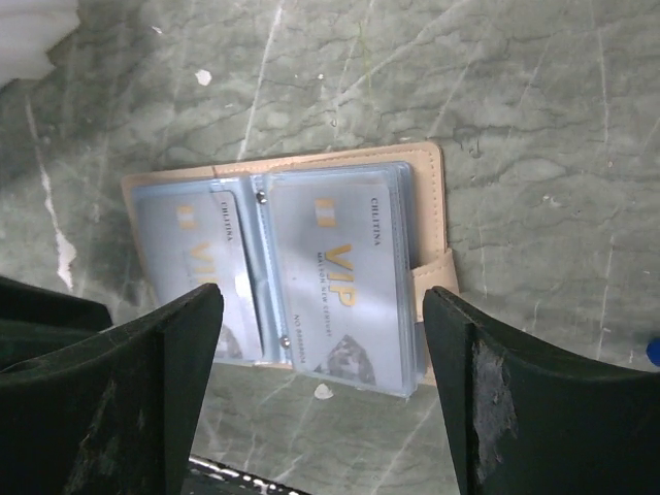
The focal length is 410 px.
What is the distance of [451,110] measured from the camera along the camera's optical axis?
14.7 cm

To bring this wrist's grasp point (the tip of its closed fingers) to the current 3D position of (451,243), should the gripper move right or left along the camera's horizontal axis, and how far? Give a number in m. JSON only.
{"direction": "right", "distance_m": 0.048}

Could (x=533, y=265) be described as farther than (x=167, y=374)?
Yes

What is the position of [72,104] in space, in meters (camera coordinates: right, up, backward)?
(-0.137, 0.072, -0.208)

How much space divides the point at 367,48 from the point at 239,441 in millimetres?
221

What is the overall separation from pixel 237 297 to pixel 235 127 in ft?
0.261

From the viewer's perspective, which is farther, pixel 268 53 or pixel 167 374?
pixel 268 53

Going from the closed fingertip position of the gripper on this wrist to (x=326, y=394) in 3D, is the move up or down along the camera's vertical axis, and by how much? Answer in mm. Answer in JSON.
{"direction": "down", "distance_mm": 59}

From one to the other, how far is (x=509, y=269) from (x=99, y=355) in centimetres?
13.8

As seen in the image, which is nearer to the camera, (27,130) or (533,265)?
(533,265)

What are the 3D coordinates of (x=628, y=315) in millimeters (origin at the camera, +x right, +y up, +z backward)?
(106, -26, -146)

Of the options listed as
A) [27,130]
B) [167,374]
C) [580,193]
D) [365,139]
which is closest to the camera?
[167,374]

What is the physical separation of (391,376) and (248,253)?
0.281 feet

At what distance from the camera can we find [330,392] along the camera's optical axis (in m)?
0.204

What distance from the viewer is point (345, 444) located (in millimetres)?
211

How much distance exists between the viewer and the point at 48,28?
0.184 meters

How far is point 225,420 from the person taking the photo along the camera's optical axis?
9.36 inches

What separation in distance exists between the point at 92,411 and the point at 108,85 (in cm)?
17.9

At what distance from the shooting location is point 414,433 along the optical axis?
0.194 meters

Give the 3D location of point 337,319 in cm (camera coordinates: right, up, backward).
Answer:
(0.0, -3.2, -17.2)

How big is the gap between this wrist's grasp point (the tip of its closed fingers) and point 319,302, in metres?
0.026

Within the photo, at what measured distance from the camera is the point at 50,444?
6.1 cm

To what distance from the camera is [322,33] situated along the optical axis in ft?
0.507

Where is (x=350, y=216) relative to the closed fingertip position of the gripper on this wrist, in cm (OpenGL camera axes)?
(0.8, 2.8, -0.5)

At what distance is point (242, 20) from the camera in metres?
0.164

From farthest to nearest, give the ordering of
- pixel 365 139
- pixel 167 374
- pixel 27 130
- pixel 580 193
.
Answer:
pixel 27 130, pixel 365 139, pixel 580 193, pixel 167 374
